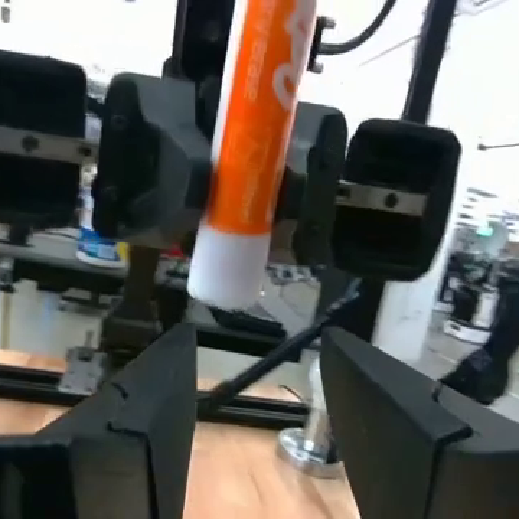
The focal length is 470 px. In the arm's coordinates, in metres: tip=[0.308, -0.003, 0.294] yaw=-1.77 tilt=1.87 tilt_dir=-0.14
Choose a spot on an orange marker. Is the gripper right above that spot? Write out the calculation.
Orange marker: pixel (273, 22)
Going straight down, the gripper lands at: (265, 345)
Gap right in the image: about -0.013 m
Gap up in the image: about -0.014 m (measured parallel to the ground, though from here the point appears above the landing spot)
Image right, in the arm's axes = (cos(yaw), sin(yaw)) = (cos(-1.77), sin(-1.77)) = (-0.198, -0.980)
Image up, in the arm's axes = (-sin(yaw), cos(yaw)) = (0.980, -0.198)
Move = gap right * image right + gap up * image up = -0.013 * (-0.198, -0.980) + (-0.014) * (0.980, -0.198) = (-0.011, 0.016) m
Target = tip + move = (0.308, -0.003) + (-0.011, 0.016) = (0.297, 0.013) m
Distance to move = sqrt((-0.011)^2 + 0.016^2) = 0.019 m
Lined up (within 0.02 m)? 0.019 < 0.02, so yes
